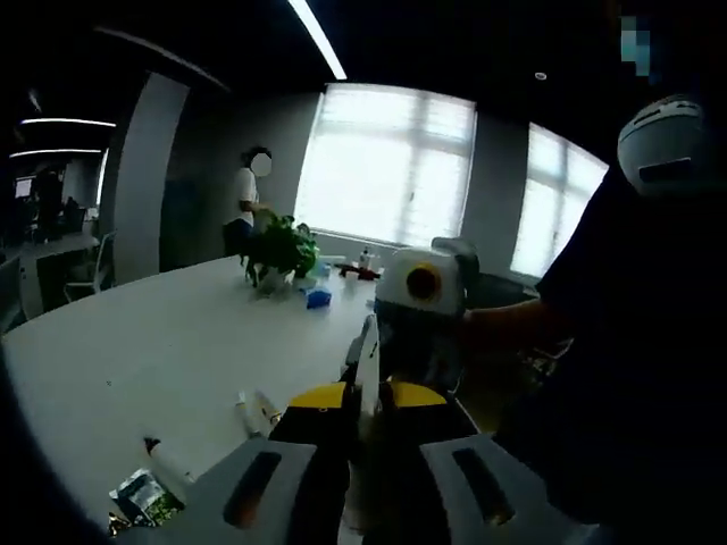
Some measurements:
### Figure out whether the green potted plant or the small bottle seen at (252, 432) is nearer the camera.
Should be the small bottle.

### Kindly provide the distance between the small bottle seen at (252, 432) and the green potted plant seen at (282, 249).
~78 centimetres

